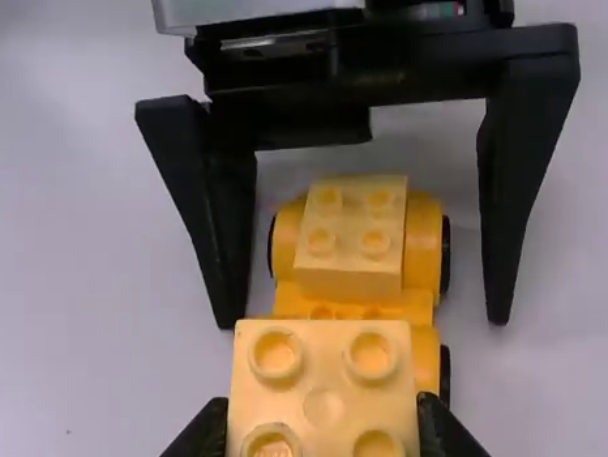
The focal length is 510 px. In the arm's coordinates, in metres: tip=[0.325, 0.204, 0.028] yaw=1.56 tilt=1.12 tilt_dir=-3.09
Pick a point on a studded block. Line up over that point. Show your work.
Studded block: pixel (324, 368)
Spot straight below the gripper: (322, 424)
Gap right in the image ≈ 0.002 m
Gap up in the image ≈ 0.006 m
Image right, in the arm's axes = (cos(yaw), sin(yaw)) = (cos(1.56), sin(1.56)) = (0.011, 1.000)
Image up, in the arm's axes = (-sin(yaw), cos(yaw)) = (-1.000, 0.011)
Move = gap right × image right + gap up × image up = 0.002 × (0.011, 1.000) + 0.006 × (-1.000, 0.011) = (-0.006, 0.002) m
Target = tip + move = (0.325, 0.204) + (-0.006, 0.002) = (0.319, 0.206) m
Length of the move = √((-0.006)² + 0.002²) = 0.006 m
Lined up to begin with (within 0.02 m)? 0.006 < 0.02, so yes
